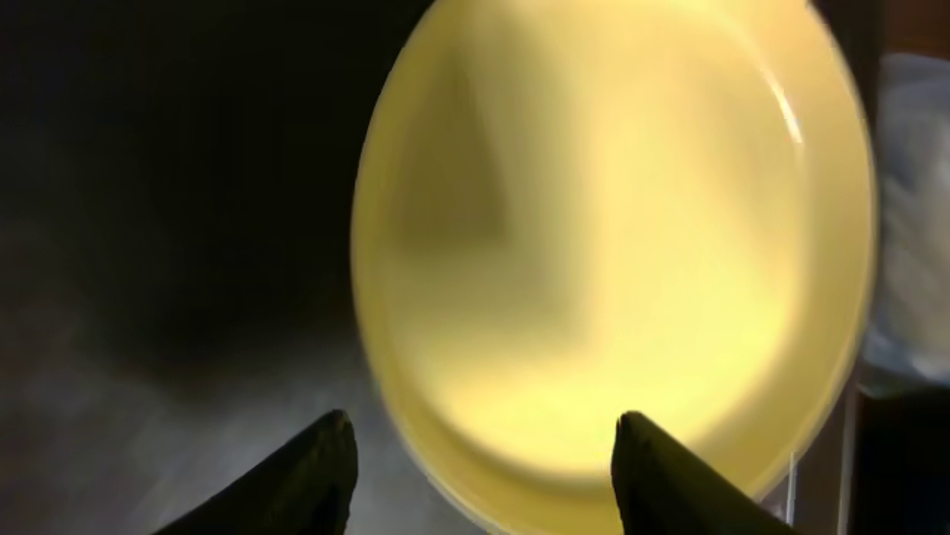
### what's the forward distance to the plate at (615, 202) from the fingertips along the gripper's pointing direction
Tell me briefly.
Still 7.8 cm.

### Check whether the end effector's approach axis comes within 3 cm of the plate at (615, 202).
No

